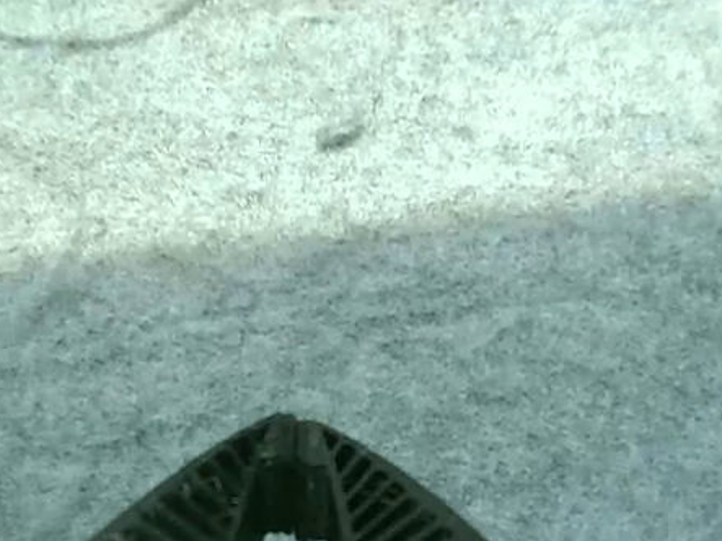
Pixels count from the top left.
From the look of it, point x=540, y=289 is 183 millimetres from the camera.
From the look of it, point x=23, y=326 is 176 millimetres from the camera.
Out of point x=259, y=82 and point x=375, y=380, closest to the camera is point x=375, y=380.
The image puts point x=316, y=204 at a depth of 189 millimetres.
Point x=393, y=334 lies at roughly 178 millimetres from the camera.
